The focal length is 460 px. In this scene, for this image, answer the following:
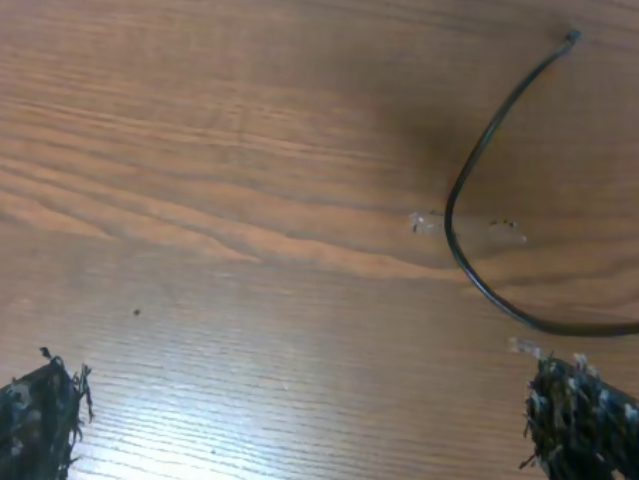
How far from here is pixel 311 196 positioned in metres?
0.326

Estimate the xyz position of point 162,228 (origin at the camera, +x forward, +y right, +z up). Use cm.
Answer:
(32.0, -11.2, 0.9)

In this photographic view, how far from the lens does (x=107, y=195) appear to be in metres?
0.321

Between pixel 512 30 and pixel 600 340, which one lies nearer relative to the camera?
pixel 600 340

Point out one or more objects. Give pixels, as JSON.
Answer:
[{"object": "thin black cable", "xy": [467, 168]}]

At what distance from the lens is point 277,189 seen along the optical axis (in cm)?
32.5

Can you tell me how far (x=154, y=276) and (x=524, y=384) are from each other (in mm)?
263

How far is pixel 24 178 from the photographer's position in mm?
321

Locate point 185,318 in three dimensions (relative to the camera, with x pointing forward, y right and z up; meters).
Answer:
(0.313, -0.093, -0.054)

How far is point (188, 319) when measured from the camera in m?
0.313

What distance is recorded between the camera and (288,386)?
0.310m

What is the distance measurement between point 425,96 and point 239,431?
0.882 ft

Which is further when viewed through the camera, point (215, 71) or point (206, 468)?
point (215, 71)

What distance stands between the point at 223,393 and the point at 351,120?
21.1 cm

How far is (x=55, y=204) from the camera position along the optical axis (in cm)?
31.9

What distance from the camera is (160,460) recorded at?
30.1 centimetres

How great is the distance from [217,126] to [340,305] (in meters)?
0.156
